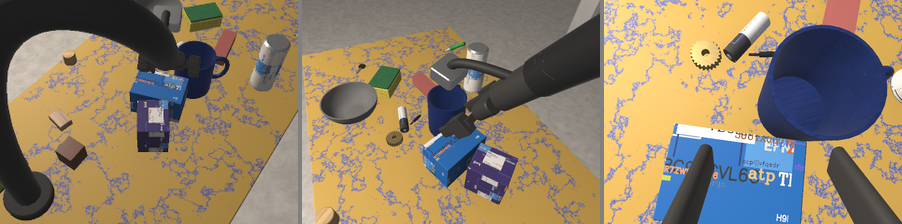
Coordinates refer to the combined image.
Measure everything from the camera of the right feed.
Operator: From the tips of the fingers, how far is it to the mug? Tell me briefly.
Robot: 13.5 centimetres, roughly.
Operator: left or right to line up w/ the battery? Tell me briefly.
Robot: left
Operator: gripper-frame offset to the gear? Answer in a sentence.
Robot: It's 7.5 centimetres left, 5.3 centimetres up and 14.2 centimetres forward.
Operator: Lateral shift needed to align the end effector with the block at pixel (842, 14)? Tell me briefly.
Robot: Looks like 9.8 centimetres right.
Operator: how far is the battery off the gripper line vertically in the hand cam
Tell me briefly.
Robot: Target offset 6.8 centimetres up.
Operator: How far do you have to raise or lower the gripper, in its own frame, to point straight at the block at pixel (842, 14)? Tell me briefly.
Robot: 9.5 centimetres up in the wrist view.
